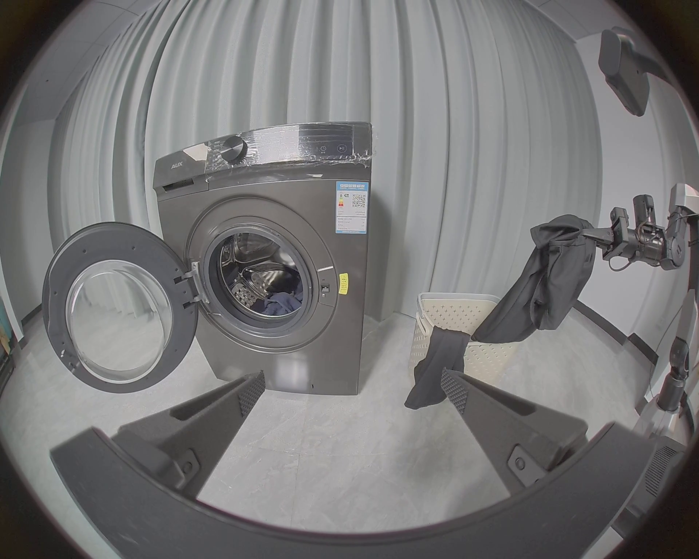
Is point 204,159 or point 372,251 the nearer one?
point 204,159

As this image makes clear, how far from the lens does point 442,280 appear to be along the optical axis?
1075mm

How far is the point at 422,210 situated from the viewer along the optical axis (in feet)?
3.015

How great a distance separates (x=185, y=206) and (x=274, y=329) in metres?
0.423

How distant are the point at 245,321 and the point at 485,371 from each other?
0.828 m

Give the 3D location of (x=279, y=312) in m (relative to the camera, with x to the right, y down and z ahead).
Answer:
(-0.246, 0.117, 0.638)

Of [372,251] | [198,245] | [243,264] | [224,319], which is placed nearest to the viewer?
[198,245]

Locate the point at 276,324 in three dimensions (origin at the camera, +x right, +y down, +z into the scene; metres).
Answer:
(-0.225, 0.141, 0.550)

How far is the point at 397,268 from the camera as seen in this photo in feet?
3.417

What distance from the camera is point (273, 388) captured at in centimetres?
63.8

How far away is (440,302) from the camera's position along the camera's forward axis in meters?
0.708

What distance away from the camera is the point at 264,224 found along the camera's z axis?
1.350 feet

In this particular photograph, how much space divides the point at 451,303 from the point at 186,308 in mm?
919

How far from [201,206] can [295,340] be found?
0.450m

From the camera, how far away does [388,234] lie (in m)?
0.916

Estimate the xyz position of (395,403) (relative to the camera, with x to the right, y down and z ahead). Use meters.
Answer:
(0.176, 0.472, 0.628)

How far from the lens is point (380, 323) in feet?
3.637

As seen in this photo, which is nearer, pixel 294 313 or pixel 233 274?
pixel 294 313

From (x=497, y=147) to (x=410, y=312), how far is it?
3.672ft

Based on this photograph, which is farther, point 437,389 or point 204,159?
point 437,389

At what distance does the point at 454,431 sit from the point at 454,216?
0.998 m

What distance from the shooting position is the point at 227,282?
1.854 feet

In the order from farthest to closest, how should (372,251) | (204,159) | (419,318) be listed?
(372,251) → (419,318) → (204,159)
